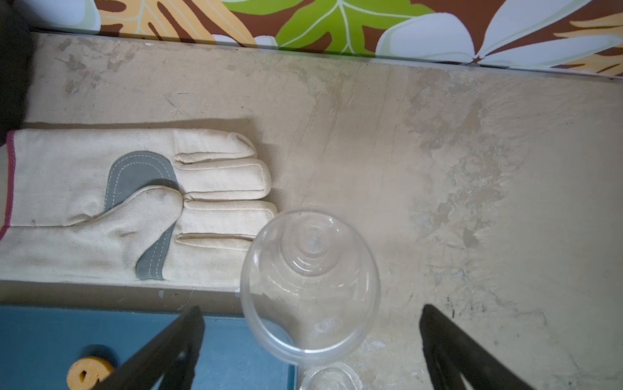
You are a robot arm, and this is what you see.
Prompt: Is the strip of image to the left of the blue tray near 68,333 narrower than the strip to its right?
Response: yes

Prompt: If you stood in front of the camera looking at it, would the blue tray near 68,333 be on your right?
Response: yes

